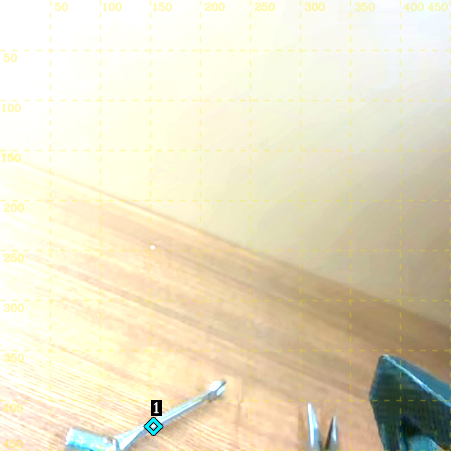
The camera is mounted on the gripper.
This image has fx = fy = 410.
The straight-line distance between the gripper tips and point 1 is 23.2 centimeters.
